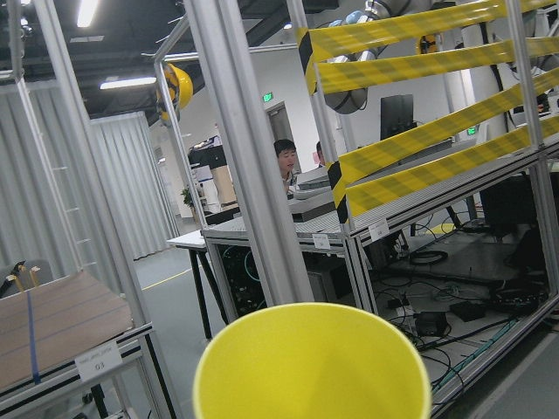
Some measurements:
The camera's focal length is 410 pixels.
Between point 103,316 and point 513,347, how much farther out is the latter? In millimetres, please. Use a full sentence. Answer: The front-to-back separation from point 103,316 back to point 513,347 is 635 mm.
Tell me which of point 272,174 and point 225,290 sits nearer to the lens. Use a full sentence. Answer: Of point 272,174 and point 225,290, the lower depth value goes to point 272,174.
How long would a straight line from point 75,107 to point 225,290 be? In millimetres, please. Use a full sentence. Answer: The real-world distance between point 75,107 and point 225,290 is approximately 1608 mm.
